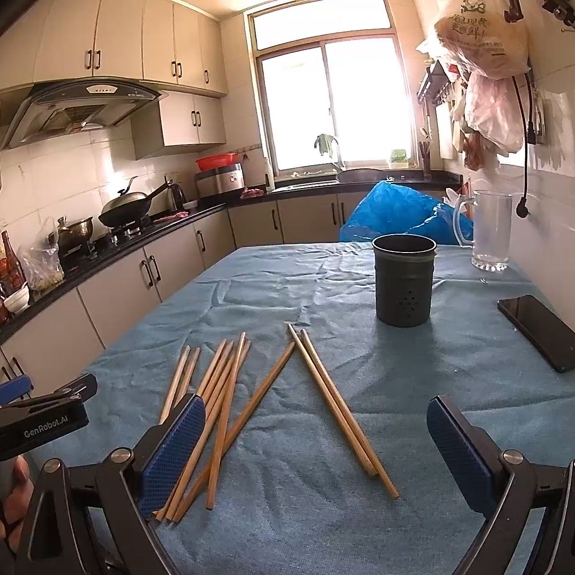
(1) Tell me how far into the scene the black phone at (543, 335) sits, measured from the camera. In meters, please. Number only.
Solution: 0.272
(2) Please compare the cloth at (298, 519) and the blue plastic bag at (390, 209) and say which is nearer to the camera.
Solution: cloth
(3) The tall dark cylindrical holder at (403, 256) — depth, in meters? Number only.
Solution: 0.298
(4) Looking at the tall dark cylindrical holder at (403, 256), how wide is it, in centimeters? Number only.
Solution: 7.0
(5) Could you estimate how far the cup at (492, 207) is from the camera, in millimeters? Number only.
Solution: 411
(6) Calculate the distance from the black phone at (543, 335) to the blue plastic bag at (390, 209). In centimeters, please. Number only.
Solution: 68.8
